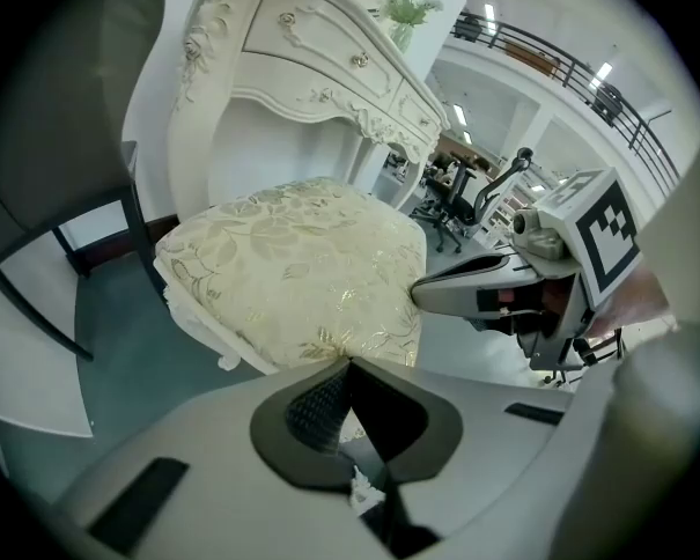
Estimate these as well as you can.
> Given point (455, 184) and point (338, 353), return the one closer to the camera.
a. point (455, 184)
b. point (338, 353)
b
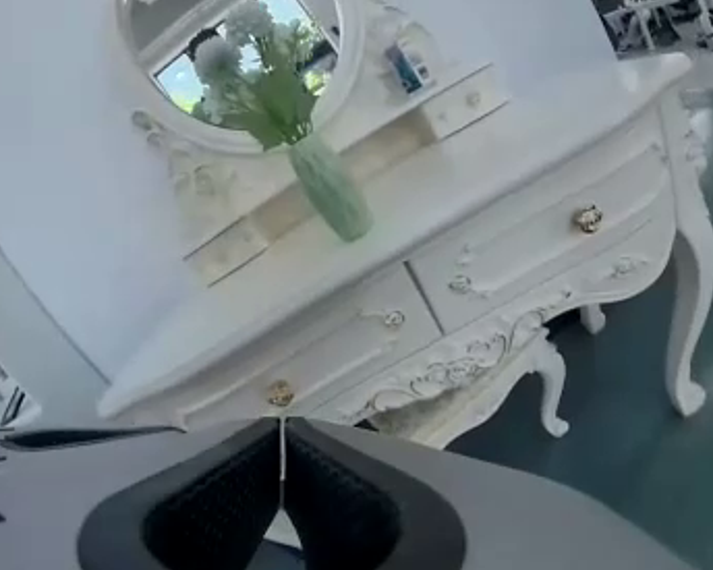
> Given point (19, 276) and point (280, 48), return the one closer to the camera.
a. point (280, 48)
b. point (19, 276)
a
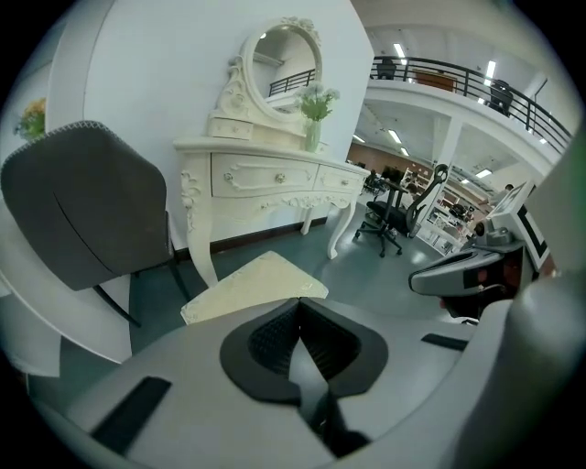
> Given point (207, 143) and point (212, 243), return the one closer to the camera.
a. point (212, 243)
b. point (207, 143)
b
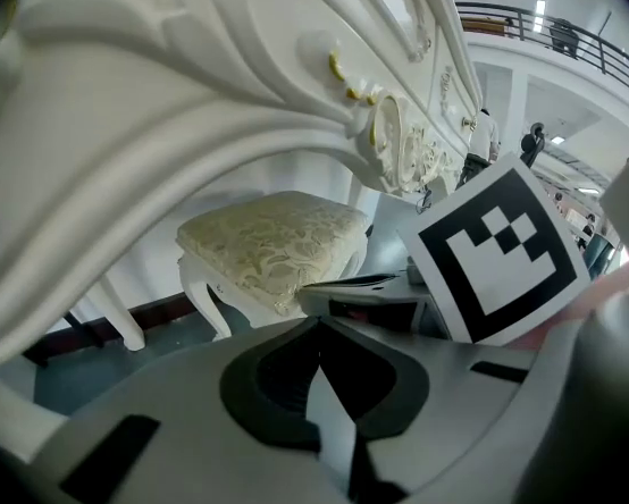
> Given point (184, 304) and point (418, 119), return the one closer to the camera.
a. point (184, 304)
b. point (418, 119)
b
